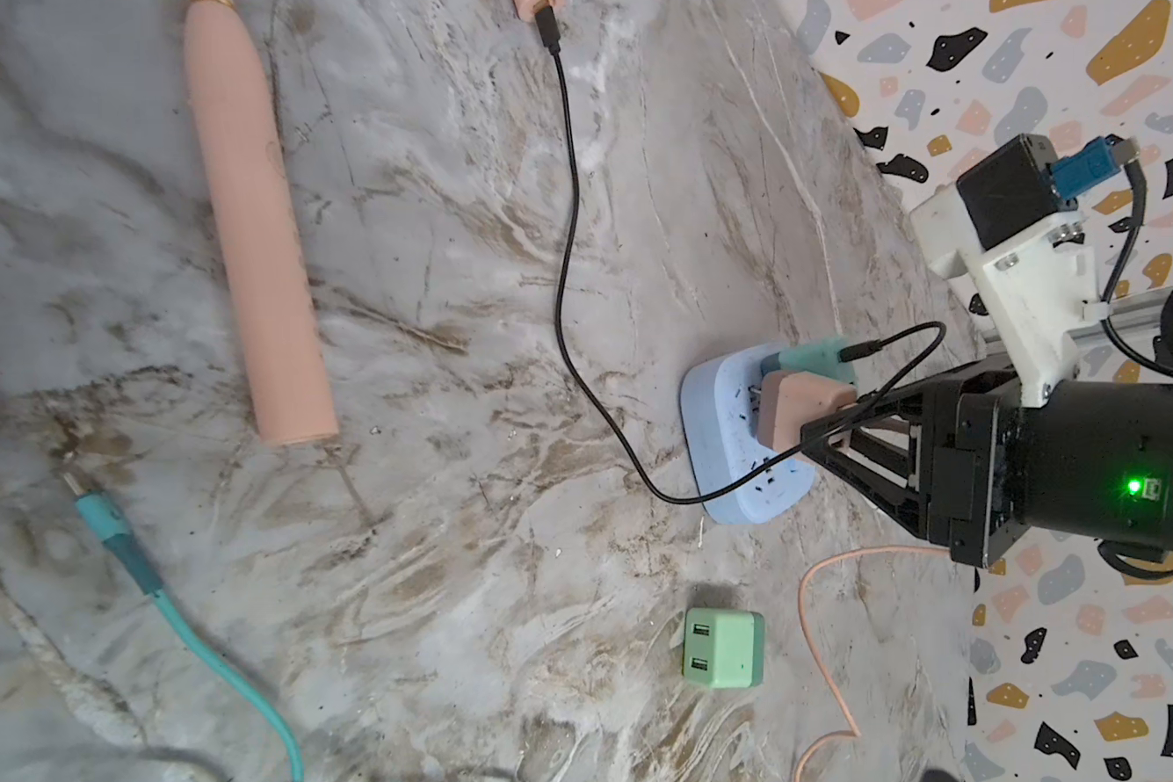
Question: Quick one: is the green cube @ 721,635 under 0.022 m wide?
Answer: no

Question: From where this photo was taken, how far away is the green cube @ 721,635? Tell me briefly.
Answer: It's about 0.332 m away.

